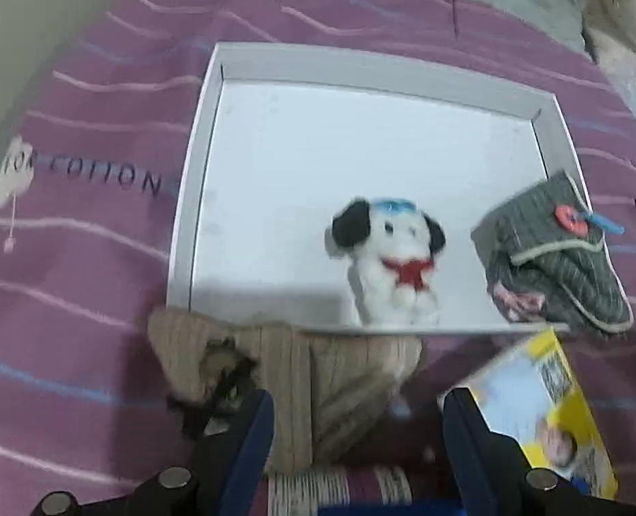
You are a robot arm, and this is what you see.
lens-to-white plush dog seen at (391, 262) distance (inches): 8.5
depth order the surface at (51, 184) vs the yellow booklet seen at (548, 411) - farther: surface at (51, 184)
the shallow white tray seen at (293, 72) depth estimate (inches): 11.1
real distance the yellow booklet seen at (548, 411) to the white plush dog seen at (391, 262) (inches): 4.3
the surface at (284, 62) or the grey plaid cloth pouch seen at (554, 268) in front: grey plaid cloth pouch seen at (554, 268)
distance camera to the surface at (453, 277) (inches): 10.0
